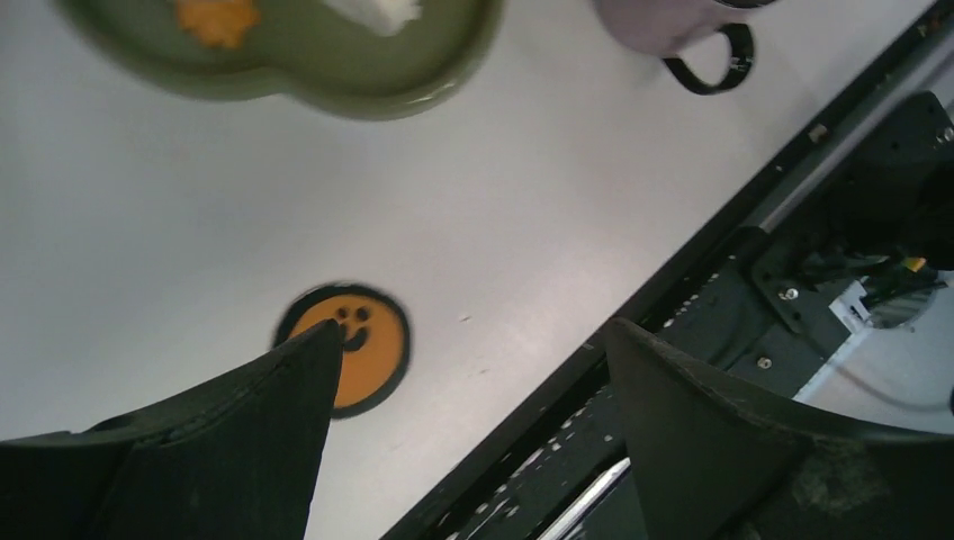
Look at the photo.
Question: After turning this image 90 degrees to the right, is the handle at pixel 737,30 in the bottom or top half?
Answer: Bottom.

Question: If the purple mug at pixel 657,27 had to be moved to sit on the centre marker, should it go left or right?
Answer: Left.

